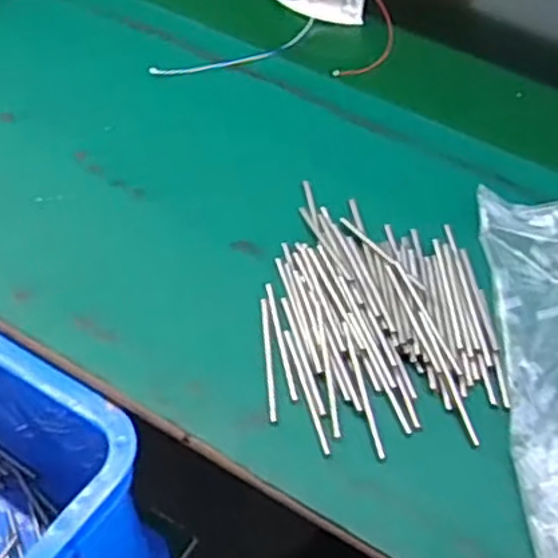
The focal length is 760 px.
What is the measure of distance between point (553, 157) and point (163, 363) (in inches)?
18.06

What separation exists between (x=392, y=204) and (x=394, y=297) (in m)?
0.115

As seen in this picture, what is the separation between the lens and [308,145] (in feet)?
2.369

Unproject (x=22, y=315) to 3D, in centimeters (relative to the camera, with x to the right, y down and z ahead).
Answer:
(-19.3, 2.6, 61.8)

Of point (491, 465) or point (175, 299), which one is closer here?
point (491, 465)

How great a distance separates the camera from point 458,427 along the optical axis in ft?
1.774

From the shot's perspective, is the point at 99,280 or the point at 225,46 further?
the point at 225,46

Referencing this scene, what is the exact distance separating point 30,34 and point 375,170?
1.341ft

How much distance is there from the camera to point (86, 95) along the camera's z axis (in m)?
0.773

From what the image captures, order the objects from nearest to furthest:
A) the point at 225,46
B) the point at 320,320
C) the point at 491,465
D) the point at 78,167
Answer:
the point at 491,465
the point at 320,320
the point at 78,167
the point at 225,46

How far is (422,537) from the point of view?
50.1 cm

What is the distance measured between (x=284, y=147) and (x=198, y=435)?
0.295 m

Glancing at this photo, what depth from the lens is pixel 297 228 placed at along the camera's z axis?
65.9 cm

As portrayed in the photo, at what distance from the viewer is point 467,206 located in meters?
0.656

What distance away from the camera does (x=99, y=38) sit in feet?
2.719

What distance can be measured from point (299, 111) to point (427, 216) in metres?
0.180

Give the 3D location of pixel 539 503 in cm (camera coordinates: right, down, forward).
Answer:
(17.2, 14.7, 48.8)

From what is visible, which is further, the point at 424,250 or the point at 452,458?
the point at 424,250

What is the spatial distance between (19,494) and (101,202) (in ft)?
1.023

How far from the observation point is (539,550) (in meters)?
0.475

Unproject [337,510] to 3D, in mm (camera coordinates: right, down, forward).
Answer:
(41, 153, 512)

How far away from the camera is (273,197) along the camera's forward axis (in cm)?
68.7

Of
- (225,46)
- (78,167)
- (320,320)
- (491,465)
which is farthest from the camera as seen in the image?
(225,46)
